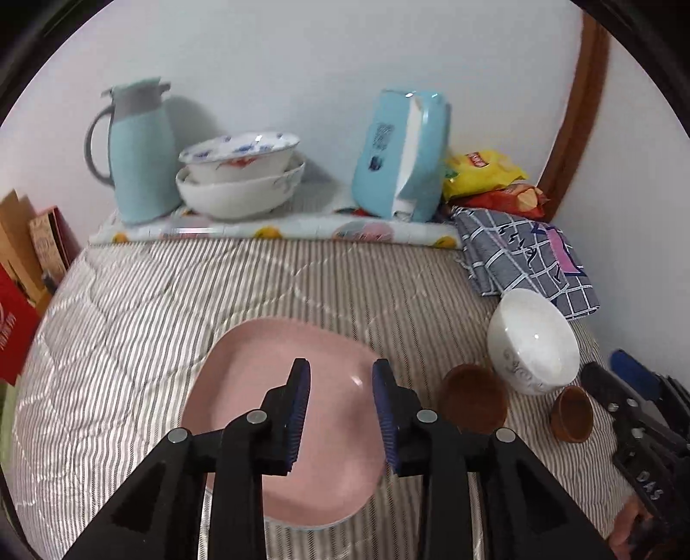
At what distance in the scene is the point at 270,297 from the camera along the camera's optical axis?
281mm

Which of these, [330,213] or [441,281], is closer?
[441,281]

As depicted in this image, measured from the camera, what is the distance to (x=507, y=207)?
370 mm

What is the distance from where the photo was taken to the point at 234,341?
19.5 centimetres

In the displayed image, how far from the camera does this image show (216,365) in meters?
0.180

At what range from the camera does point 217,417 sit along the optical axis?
0.170m

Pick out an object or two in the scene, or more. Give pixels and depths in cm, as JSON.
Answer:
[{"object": "white bowl", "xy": [535, 340], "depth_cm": 25.2}, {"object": "checked cloth", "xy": [531, 259], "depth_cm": 33.1}, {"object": "pale blue jug", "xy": [138, 151], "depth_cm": 25.9}, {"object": "pink plate", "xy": [242, 388], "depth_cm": 18.8}, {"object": "blue tissue box", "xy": [401, 155], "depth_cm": 31.1}]

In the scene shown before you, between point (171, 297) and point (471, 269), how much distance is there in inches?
15.29

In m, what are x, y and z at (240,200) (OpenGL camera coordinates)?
(-0.124, 0.122, -0.296)

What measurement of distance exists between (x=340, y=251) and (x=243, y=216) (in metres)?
0.137

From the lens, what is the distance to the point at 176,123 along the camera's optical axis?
0.337 metres

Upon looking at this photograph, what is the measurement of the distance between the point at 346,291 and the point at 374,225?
10.7 centimetres

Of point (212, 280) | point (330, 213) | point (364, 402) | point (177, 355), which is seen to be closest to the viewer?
point (364, 402)

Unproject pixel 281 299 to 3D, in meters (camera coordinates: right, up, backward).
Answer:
(-0.064, 0.000, -0.282)

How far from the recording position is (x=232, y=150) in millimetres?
377

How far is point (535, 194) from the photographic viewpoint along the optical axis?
1.131 ft

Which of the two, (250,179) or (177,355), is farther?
(250,179)

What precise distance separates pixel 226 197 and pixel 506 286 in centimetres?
36.5
